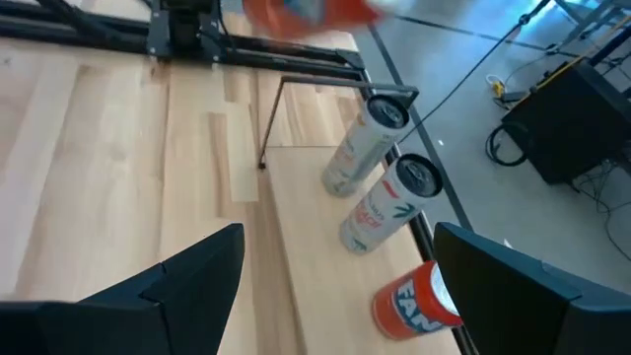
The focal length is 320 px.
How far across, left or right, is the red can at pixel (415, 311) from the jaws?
9.0 centimetres right

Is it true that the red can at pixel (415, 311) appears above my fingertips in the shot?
no

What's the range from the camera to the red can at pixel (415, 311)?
32.0 centimetres

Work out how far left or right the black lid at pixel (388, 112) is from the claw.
7.7 centimetres right

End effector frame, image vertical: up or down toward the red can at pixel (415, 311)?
down

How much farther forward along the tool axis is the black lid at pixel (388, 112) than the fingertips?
29.1 centimetres

